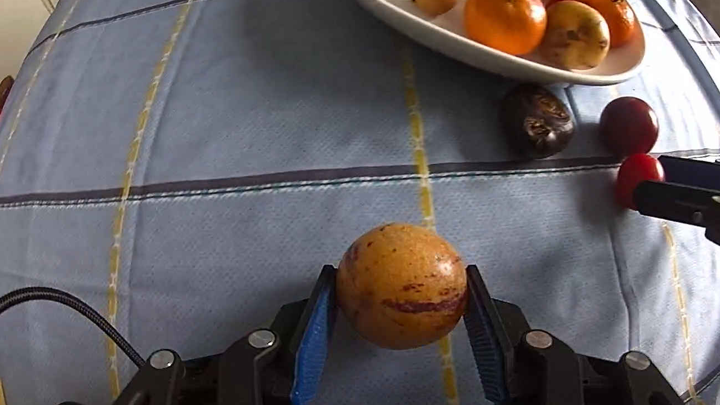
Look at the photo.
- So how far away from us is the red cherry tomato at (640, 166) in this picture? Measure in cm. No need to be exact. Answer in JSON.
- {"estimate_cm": 16}
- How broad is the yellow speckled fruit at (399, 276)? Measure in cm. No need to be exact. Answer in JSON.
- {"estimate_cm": 4}
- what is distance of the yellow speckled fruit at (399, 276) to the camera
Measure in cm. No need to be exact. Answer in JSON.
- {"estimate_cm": 10}
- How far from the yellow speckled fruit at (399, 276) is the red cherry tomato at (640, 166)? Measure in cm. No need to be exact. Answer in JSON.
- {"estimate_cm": 15}
